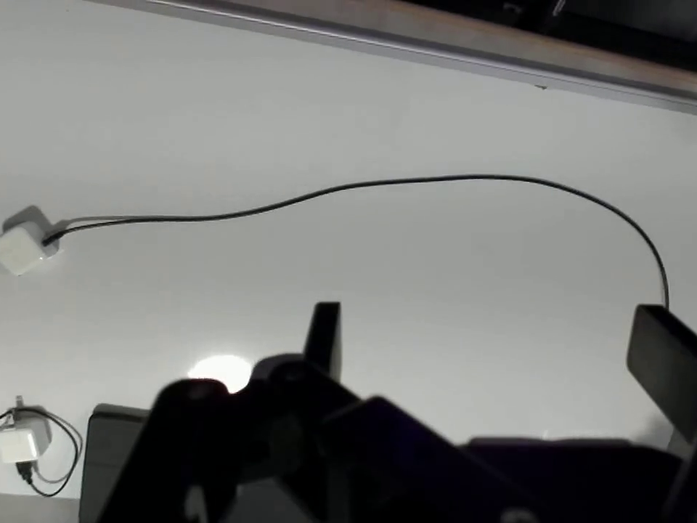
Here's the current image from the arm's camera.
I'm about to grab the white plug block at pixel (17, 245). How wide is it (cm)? 5.5 centimeters.
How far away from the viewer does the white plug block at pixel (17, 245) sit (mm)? 562 millimeters.
